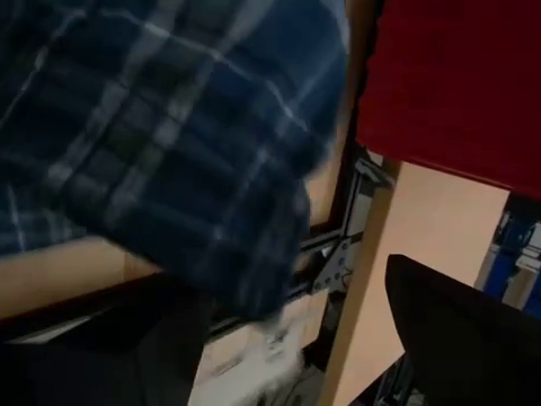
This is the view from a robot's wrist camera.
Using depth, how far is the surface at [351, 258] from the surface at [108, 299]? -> 0.308 meters
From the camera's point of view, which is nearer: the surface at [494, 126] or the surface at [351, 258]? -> the surface at [494, 126]
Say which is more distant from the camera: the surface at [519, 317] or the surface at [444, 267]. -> the surface at [444, 267]
